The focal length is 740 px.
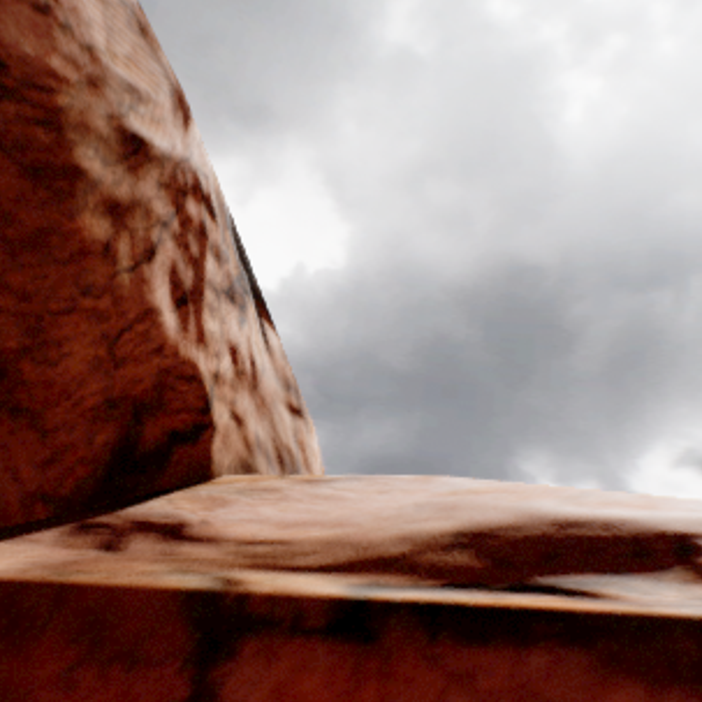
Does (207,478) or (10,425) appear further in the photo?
(207,478)

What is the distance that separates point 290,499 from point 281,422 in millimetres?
2995

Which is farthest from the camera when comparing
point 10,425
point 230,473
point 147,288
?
point 230,473

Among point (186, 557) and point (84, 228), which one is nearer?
point (186, 557)

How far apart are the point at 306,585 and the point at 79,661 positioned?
4.04 ft

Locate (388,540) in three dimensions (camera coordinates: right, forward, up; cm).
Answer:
(21, 509, -128)

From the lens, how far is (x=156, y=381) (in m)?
7.04

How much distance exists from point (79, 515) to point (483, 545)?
3.34 meters

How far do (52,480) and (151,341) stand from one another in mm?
1718

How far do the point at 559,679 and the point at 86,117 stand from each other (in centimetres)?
580

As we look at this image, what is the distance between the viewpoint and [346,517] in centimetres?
591

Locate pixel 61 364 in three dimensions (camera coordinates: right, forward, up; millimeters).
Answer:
(-2565, 6193, -125)

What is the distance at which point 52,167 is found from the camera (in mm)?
6001

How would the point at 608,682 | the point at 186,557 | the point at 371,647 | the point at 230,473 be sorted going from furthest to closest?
the point at 230,473 → the point at 186,557 → the point at 371,647 → the point at 608,682

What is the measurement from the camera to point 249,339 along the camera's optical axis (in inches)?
355

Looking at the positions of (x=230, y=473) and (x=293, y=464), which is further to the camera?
(x=293, y=464)

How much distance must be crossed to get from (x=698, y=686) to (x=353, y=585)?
1525 mm

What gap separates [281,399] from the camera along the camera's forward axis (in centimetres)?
971

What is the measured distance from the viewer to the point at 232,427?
7945mm

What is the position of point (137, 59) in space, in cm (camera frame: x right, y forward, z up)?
(-226, 751, 307)

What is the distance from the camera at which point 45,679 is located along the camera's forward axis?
3554 millimetres

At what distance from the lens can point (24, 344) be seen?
5911 millimetres

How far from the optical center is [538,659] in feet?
10.8
